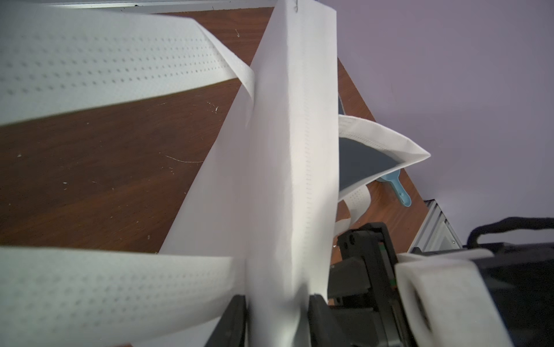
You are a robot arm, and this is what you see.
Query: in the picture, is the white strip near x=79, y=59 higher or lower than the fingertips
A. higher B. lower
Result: A
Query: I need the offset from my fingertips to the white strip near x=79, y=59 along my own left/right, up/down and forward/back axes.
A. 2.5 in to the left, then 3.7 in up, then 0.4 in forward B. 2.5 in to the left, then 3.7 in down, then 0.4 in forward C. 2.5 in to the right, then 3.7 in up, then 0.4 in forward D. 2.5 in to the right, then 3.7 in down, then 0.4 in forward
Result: A
